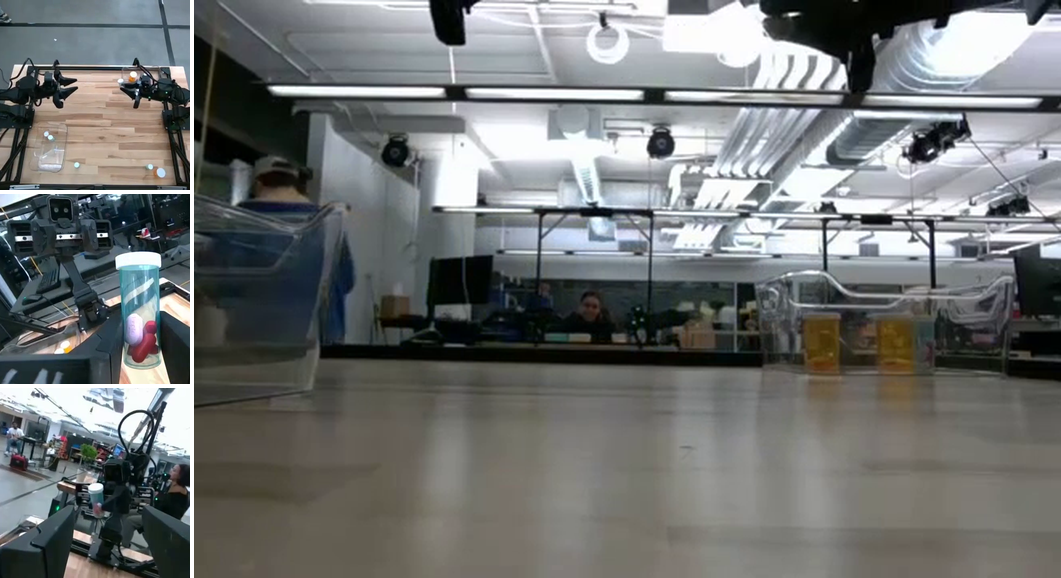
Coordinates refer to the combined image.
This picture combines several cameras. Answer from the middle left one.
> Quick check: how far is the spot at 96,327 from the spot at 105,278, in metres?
around 3.023 metres
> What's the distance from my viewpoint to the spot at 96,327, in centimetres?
around 69.9 centimetres
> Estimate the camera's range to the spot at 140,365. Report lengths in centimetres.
around 8.6 centimetres
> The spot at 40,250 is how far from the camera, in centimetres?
around 32.5 centimetres
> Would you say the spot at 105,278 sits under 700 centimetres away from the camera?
yes
